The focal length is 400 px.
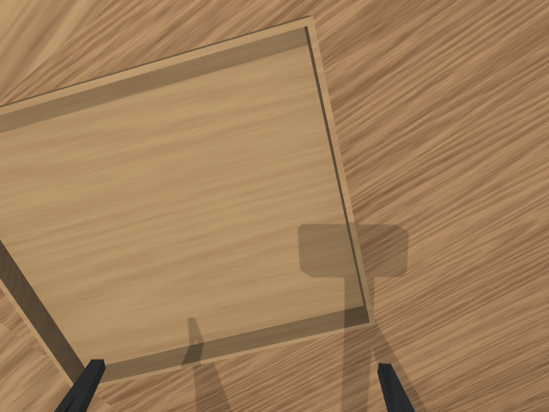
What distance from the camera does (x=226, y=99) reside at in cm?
18.2

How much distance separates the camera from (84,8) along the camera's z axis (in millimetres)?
167

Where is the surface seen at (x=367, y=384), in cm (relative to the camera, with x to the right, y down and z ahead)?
(6.2, 11.9, 26.9)

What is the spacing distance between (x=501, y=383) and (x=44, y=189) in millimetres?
306

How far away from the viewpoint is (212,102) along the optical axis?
0.598 feet

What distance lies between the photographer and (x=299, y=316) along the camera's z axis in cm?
23.8

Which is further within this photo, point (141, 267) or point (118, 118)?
point (141, 267)

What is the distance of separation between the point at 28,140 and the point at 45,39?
4.6 cm

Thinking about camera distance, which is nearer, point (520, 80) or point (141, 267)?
point (520, 80)

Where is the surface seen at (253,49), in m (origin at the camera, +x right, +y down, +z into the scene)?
(-0.009, -0.067, 0.173)

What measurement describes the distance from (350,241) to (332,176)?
1.52 inches

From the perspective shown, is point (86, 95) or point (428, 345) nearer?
point (86, 95)

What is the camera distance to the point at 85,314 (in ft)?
0.762

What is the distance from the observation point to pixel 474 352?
260 mm

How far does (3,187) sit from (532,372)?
33.5 cm

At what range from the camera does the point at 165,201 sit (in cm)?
20.3

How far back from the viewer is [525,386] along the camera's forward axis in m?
0.276

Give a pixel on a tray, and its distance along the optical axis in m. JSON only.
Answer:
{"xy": [181, 209], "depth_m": 0.205}
